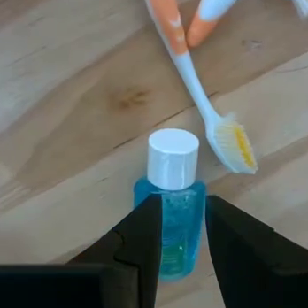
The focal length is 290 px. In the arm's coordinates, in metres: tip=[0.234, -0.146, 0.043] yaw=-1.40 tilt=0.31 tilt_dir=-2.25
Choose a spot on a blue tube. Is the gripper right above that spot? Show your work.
Blue tube: at (172, 206)
Where the gripper would land: (175, 182)
Offset right in the picture: about -0.003 m
Offset up in the picture: about -0.010 m
Picture right, in the arm's axes = (cos(yaw), sin(yaw)) = (cos(-1.40), sin(-1.40)) = (0.170, -0.985)
Picture up, in the arm's axes = (-sin(yaw), cos(yaw)) = (0.985, 0.170)
Move = offset right * picture right + offset up * picture up = -0.003 * (0.170, -0.985) + (-0.010) * (0.985, 0.170) = (-0.010, 0.001) m
New position = tip + move = (0.234, -0.146) + (-0.010, 0.001) = (0.224, -0.145) m
Distance to move = sqrt((-0.010)^2 + 0.001^2) = 0.010 m
Lined up (within 0.02 m)? 0.010 < 0.02, so yes
